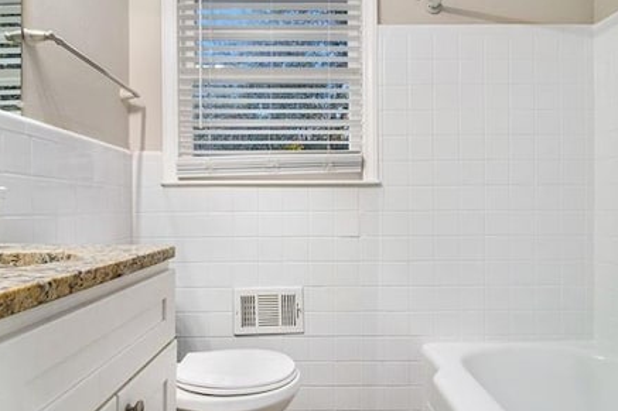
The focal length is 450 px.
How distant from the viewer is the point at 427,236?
77.6 inches

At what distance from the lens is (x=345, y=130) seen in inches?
80.5

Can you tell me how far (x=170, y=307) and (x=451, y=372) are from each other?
1062mm

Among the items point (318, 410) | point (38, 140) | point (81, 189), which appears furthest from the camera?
point (318, 410)

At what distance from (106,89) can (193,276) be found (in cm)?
85

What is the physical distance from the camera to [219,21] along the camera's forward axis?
2.03m

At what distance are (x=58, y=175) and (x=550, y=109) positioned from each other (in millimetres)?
1977

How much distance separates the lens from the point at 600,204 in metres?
1.95

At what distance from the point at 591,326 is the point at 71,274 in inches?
84.4

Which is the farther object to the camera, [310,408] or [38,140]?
[310,408]

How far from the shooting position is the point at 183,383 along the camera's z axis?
1.39 metres

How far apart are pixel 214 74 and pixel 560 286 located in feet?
5.95

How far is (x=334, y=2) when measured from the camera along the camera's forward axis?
6.70ft

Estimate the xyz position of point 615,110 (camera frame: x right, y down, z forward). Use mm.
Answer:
(1259, -386, 1867)

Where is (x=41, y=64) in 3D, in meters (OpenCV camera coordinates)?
(-0.82, -0.43, 1.38)

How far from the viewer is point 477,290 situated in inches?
77.3

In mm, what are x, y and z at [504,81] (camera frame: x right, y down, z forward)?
(856, -543, 2000)

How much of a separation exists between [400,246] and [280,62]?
0.98 m

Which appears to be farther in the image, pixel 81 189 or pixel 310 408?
pixel 310 408

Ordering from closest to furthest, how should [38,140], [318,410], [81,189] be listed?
[38,140]
[81,189]
[318,410]

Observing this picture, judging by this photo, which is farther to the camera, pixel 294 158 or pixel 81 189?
pixel 294 158

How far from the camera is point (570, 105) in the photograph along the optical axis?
78.8 inches

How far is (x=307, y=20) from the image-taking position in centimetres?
204
